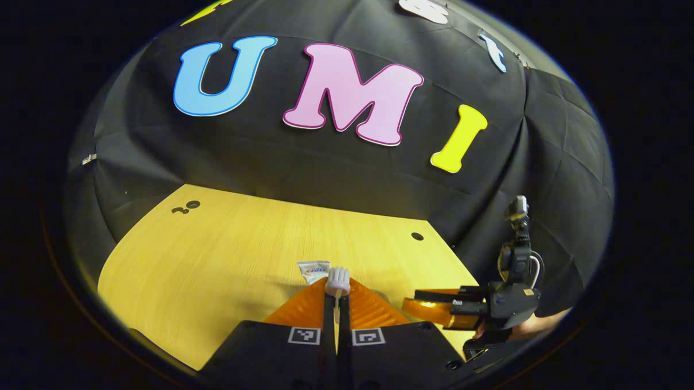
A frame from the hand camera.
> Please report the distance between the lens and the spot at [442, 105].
0.488m
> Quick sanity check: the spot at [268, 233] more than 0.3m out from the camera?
yes
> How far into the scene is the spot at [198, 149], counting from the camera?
0.458m
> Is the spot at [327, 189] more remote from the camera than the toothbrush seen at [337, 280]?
yes
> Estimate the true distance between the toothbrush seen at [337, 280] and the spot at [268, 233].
0.420m
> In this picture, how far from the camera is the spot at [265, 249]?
0.412m
